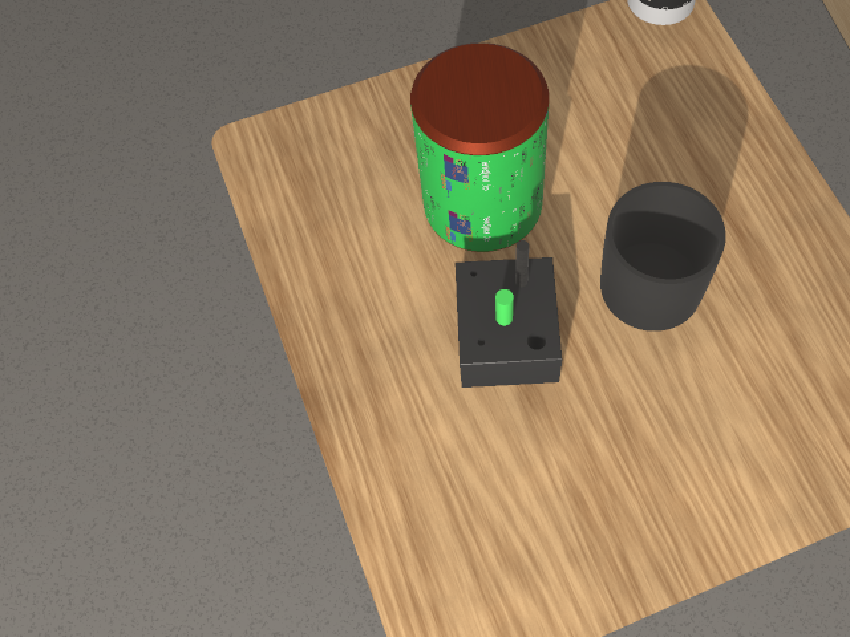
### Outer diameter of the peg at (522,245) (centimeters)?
0.7

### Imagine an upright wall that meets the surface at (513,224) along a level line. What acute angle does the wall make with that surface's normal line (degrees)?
90

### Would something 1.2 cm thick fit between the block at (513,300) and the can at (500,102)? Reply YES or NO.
YES

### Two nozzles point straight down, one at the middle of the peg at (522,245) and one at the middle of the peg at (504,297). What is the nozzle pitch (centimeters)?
2.5

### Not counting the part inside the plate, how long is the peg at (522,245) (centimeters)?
4.1

